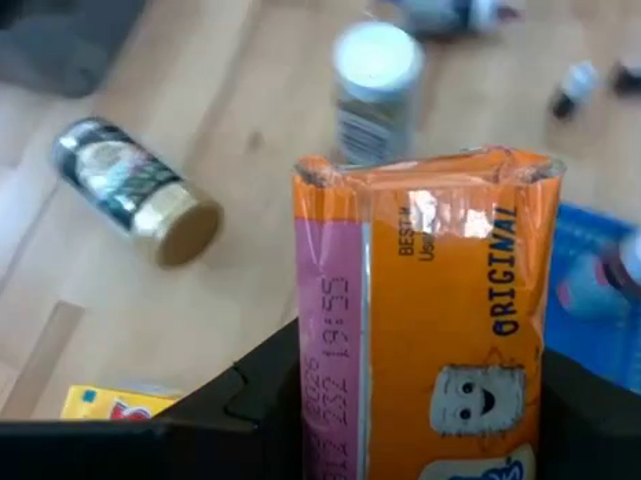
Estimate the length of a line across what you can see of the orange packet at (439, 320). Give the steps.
Actual size ≈ 3.5 cm
Edge pixels: (300, 323), (542, 319)
Size in the image = √((542 - 300)² + (323 - 319)²) = 242 px
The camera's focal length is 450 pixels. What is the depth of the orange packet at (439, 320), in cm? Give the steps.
Distance from the camera = focal length × actual size / size in the image = 450 × 3.5 / 242 = 6.5 cm
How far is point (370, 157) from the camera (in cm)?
30.8
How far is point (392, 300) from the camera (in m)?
0.061
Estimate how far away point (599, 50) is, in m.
0.365
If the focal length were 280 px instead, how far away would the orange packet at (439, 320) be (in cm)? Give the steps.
Distance from the camera = focal length × actual size / size in the image = 280 × 3.5 / 242 = 4.0 cm
